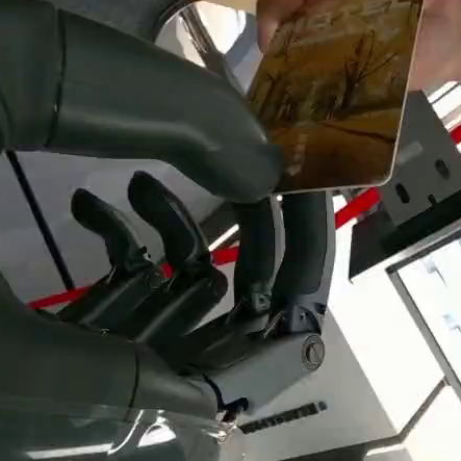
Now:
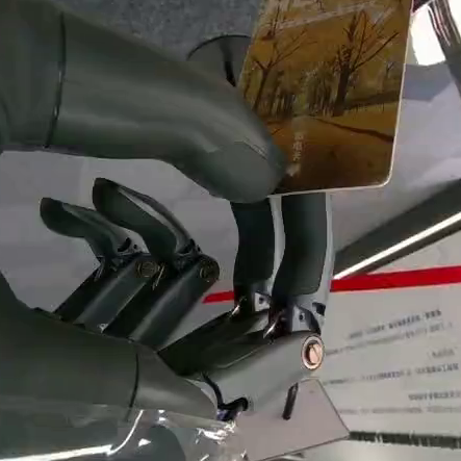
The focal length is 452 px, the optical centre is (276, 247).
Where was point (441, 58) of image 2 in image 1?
[204, 64]
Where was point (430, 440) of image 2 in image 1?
[277, 419]
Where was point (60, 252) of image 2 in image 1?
out of view
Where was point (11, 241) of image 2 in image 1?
out of view
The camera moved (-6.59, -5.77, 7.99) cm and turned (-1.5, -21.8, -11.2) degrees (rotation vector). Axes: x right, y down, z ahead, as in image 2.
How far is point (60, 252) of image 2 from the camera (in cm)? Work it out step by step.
Same point in image 1: out of view, so can't triangulate
Estimated depth ~ 280.3 cm
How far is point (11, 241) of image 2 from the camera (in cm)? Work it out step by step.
Same point in image 1: out of view, so can't triangulate
Estimated depth ~ 249.3 cm
